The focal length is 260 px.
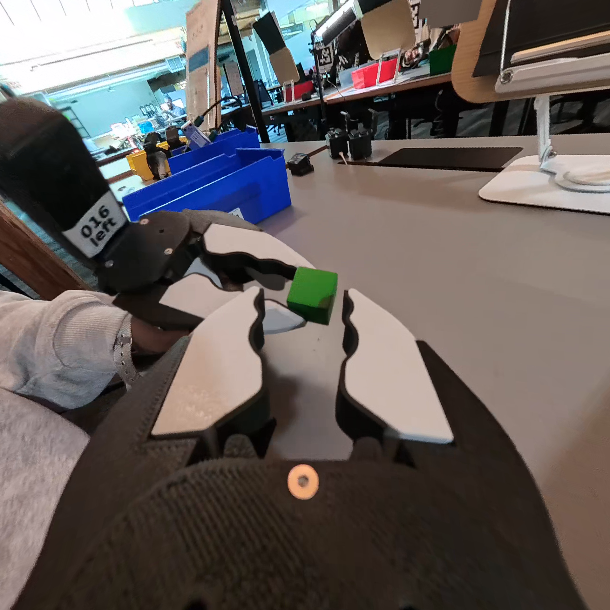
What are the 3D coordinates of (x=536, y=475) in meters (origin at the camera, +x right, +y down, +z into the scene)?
(0.133, 0.097, 0.147)

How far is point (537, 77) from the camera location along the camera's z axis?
0.253 meters

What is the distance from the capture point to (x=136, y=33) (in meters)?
4.518

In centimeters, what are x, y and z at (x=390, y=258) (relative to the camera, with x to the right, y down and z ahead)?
(11.0, -6.0, 32.7)

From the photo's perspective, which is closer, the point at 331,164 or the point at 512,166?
the point at 512,166

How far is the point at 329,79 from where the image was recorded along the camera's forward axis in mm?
2399

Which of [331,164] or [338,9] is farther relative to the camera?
[338,9]

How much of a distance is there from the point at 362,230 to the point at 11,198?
14.20 inches

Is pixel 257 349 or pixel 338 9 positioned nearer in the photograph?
pixel 257 349

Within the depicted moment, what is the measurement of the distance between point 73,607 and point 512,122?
3.635m

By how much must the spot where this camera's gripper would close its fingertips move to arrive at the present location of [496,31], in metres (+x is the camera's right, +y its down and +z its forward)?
(0.207, -0.288, 0.131)

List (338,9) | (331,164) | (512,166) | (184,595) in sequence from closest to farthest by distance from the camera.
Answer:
(184,595) → (512,166) → (331,164) → (338,9)

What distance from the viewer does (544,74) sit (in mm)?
248

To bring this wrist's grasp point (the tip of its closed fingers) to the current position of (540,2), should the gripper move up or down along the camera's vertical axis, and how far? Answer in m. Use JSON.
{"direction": "up", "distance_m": 0.287}

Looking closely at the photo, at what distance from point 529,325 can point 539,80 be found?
0.818ft

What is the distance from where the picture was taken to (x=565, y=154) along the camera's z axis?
40.9 centimetres

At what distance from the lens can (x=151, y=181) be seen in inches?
45.63

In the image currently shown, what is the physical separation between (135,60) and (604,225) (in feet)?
23.287

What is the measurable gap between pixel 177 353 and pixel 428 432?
78 mm

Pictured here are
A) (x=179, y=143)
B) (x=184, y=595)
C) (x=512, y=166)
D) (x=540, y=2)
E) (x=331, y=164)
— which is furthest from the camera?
(x=179, y=143)

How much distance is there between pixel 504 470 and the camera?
57 mm

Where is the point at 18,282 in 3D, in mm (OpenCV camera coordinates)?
(-2530, -195, 2263)

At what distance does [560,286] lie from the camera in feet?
0.765

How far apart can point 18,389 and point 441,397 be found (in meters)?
0.380

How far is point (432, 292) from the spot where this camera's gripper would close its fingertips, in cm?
18.1

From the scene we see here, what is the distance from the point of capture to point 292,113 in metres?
2.505

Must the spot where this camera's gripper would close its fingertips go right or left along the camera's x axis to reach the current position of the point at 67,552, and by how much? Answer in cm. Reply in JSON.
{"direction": "left", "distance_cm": 4.0}
